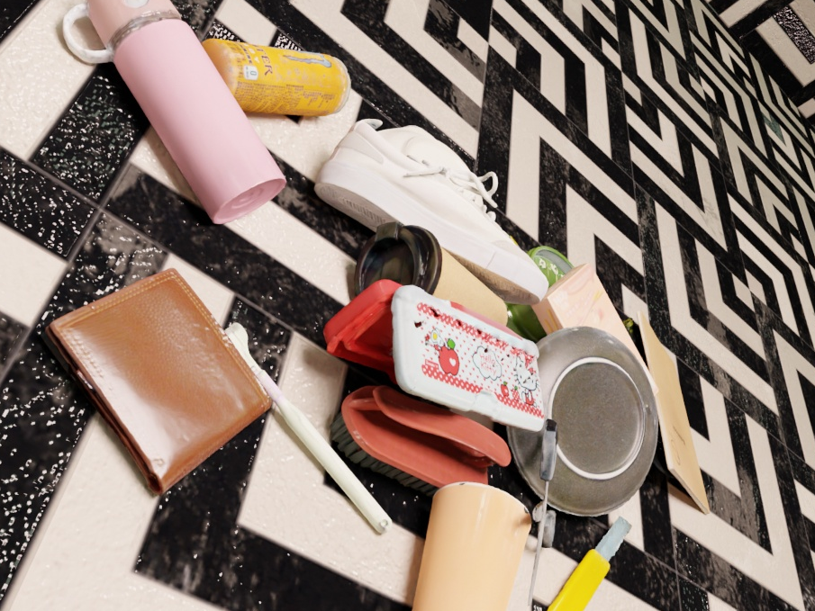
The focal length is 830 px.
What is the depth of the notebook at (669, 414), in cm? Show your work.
Opposite edges: (647, 318), (688, 495)
Real size across the view ≈ 21.6 cm
Size in the image = √((688 - 647)² + (495 - 318)²) = 182 px
Distance = focal length · real size / size in the image = 830 · 21.6 / 182 = 98.5 cm
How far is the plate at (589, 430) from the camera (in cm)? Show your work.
Opposite edges: (584, 327), (585, 517)
Real size across the view ≈ 17.9 cm
Size in the image = √((585 - 584)² + (517 - 327)²) = 190 px
Distance = focal length · real size / size in the image = 830 · 17.9 / 190 = 78.2 cm
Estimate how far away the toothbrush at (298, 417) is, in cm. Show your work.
Opposite edges: (226, 327), (384, 532)
Real size across the view ≈ 18.6 cm
Size in the image = √((384 - 226)² + (532 - 327)²) = 259 px
Distance = focal length · real size / size in the image = 830 · 18.6 / 259 = 59.6 cm
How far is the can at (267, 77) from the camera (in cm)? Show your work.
Opposite edges: (210, 58), (350, 78)
Real size across the view ≈ 12.5 cm
Size in the image = √((350 - 210)² + (78 - 58)²) = 141 px
Distance = focal length · real size / size in the image = 830 · 12.5 / 141 = 73.6 cm
